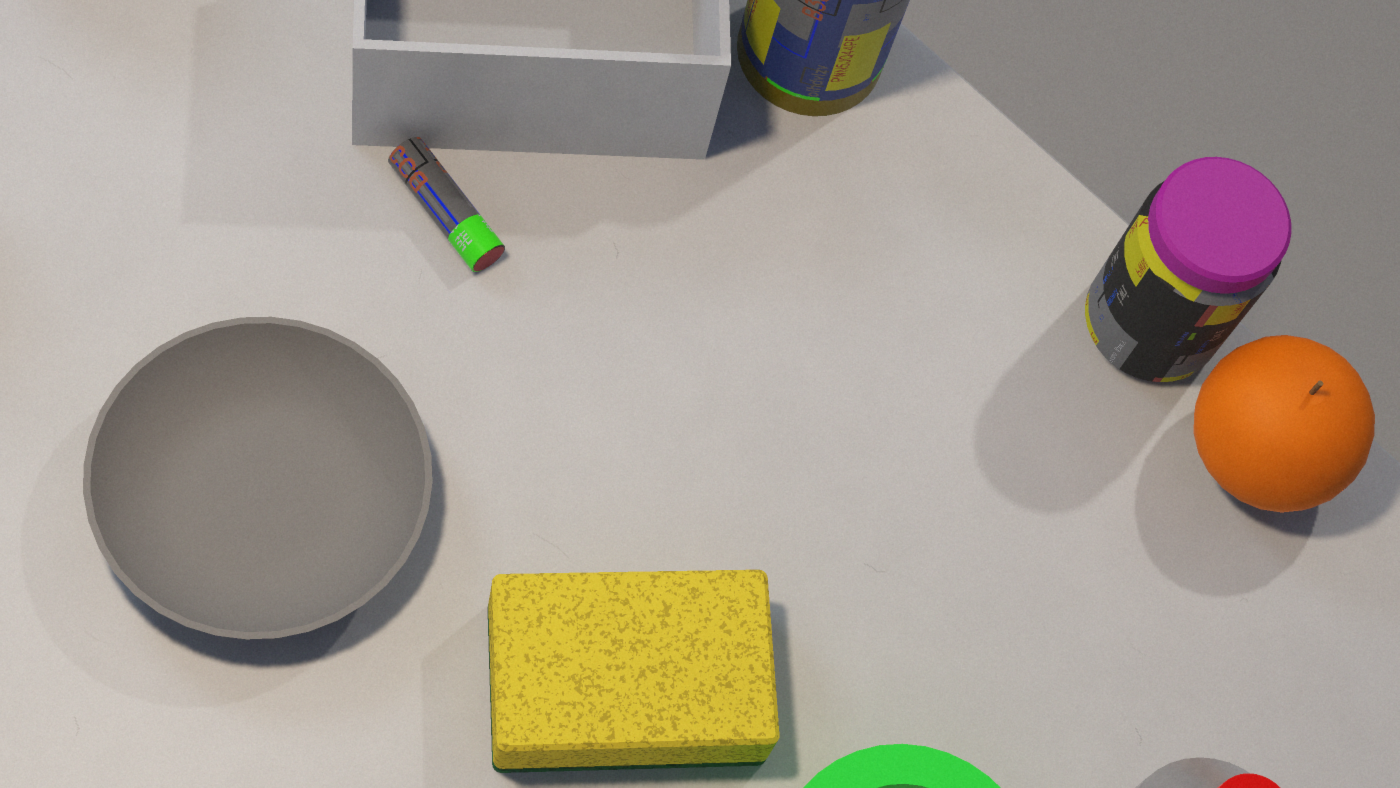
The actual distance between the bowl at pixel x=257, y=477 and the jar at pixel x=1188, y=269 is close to 40.0 cm.
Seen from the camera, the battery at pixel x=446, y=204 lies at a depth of 111.4 cm.
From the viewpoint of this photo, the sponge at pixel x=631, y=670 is 102.2 cm away.
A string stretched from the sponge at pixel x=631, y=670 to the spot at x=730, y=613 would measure 4.8 cm.
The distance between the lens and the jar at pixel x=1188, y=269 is 104.8 cm.
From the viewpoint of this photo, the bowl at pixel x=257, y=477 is 106.9 cm away.
